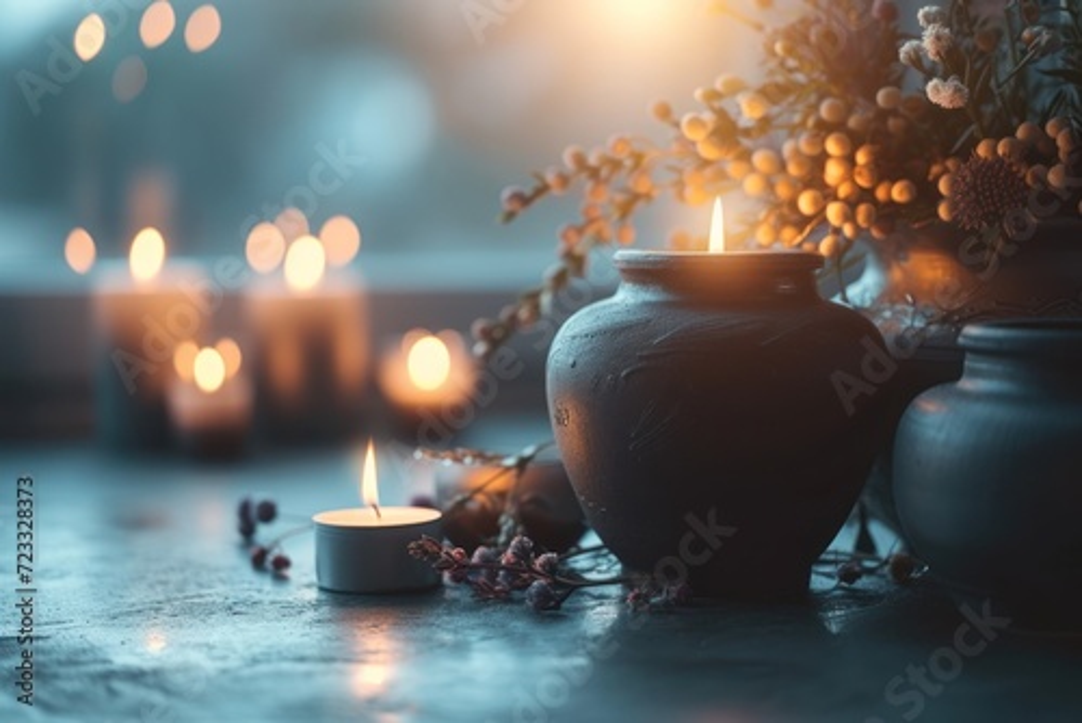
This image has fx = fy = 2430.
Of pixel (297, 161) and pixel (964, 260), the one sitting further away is pixel (297, 161).
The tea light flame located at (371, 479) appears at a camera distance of 781 millimetres.
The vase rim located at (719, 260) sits 726 millimetres from the camera.
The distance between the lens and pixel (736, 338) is 715 millimetres.
